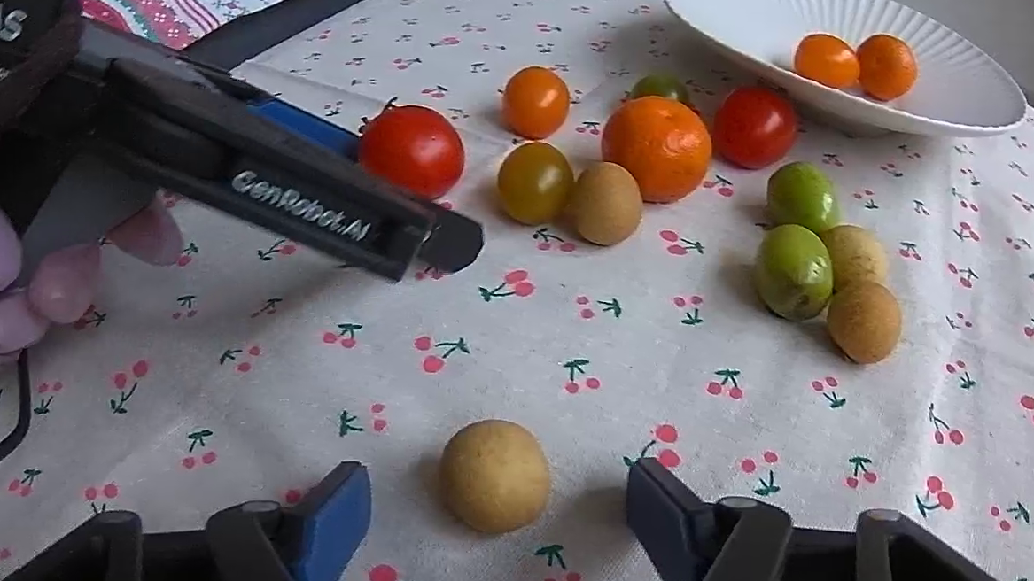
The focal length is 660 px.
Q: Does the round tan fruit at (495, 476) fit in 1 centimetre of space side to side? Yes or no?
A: no
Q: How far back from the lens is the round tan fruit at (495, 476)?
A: The estimated depth of the round tan fruit at (495, 476) from the camera is 14.5 centimetres.
